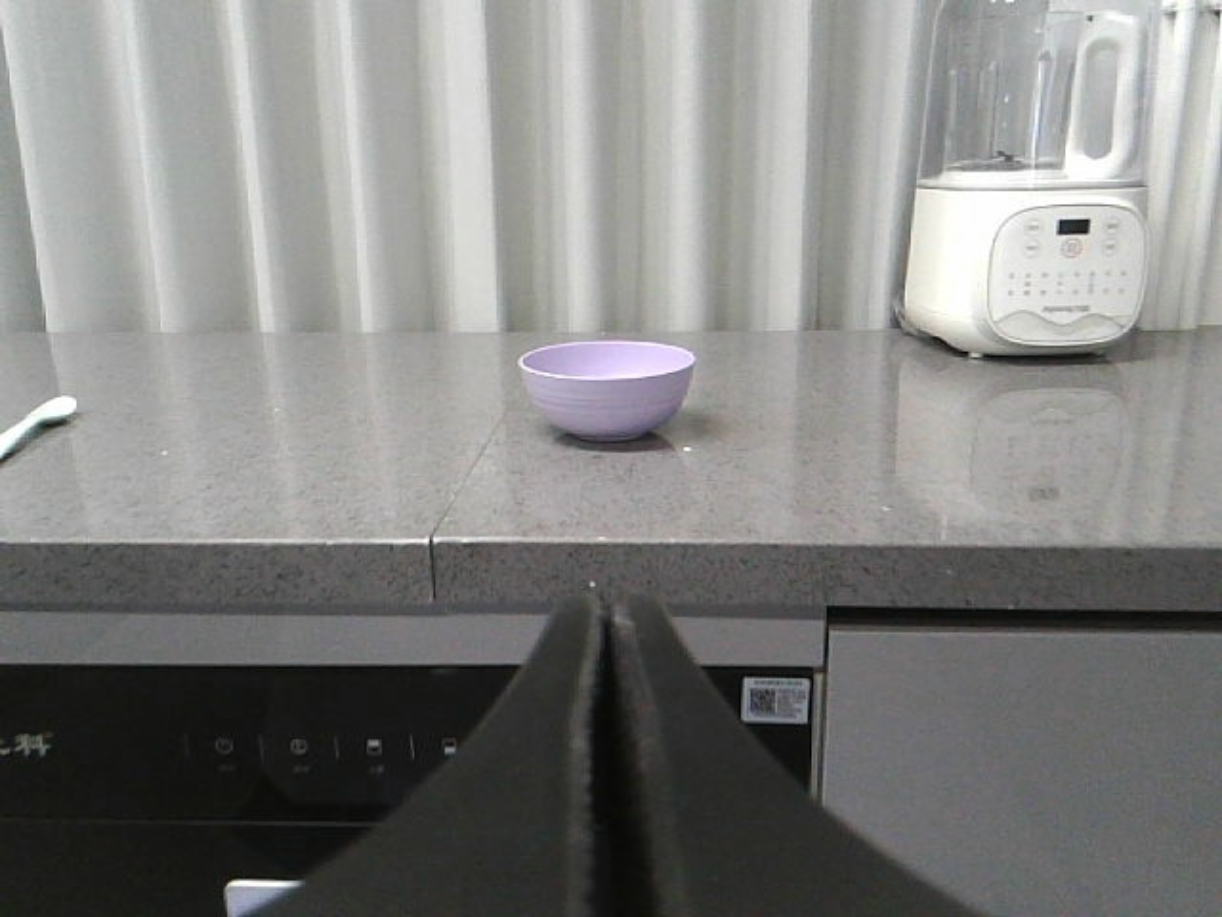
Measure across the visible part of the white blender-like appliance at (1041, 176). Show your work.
True size: about 22.4 cm
Endpoints: (920, 172), (1144, 180)
Size in the image = sqrt((1144 - 920)^2 + (180 - 172)^2) = 224 px
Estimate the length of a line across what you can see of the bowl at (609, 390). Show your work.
True size: about 11.3 cm
Endpoints: (527, 390), (686, 390)
Size in the image = 686 - 527 = 159 px
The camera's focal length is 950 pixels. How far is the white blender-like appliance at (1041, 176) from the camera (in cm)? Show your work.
Distance = focal length * true size / size in the image = 950 * 22.4 / 224 = 95.0 cm
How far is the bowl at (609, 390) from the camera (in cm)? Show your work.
Distance = focal length * true size / size in the image = 950 * 11.3 / 159 = 67.5 cm
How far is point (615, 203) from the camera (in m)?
1.113
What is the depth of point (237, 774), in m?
0.592
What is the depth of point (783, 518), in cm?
55.0
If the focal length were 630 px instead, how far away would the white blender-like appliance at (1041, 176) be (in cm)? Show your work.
Distance = focal length * true size / size in the image = 630 * 22.4 / 224 = 63.0 cm
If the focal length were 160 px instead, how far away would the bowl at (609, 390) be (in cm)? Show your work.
Distance = focal length * true size / size in the image = 160 * 11.3 / 159 = 11.4 cm
